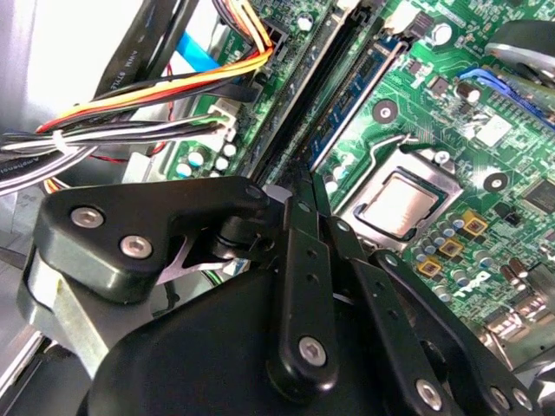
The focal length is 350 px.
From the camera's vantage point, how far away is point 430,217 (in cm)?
19.0

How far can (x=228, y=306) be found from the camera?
7.5 cm

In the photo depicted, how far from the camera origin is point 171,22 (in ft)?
0.346

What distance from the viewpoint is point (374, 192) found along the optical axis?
0.184m

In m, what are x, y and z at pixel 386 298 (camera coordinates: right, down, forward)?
(0.029, 0.025, 0.091)

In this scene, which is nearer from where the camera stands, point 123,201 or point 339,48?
point 123,201

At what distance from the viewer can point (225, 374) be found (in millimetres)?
60

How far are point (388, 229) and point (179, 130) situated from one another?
0.127 metres

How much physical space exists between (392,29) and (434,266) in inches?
5.54

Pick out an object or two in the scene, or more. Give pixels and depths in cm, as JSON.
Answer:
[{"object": "processor socket", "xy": [399, 204], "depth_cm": 18.6}]

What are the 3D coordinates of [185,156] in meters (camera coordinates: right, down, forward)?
(-0.047, -0.025, 0.179)

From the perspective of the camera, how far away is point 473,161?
0.177 metres

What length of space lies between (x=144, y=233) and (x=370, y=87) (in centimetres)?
10.0

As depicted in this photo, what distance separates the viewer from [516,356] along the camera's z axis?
21.3cm

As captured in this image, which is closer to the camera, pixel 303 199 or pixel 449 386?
pixel 449 386

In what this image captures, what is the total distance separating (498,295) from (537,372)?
5.5 centimetres

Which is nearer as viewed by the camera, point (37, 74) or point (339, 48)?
point (339, 48)

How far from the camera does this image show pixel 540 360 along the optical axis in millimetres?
181
